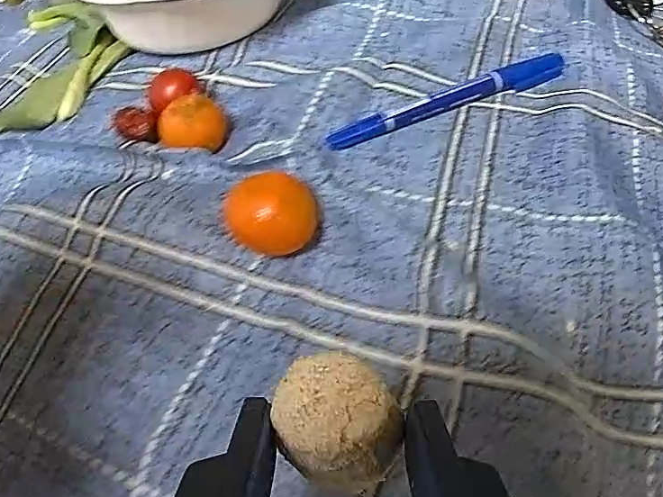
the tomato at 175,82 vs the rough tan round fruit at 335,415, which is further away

It would be the tomato.

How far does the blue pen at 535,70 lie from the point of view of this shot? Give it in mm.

Somewhere near 258mm.

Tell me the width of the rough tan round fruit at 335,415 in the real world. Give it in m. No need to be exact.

That'd be about 0.03m.

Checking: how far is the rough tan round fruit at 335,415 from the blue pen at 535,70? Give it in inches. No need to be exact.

9in

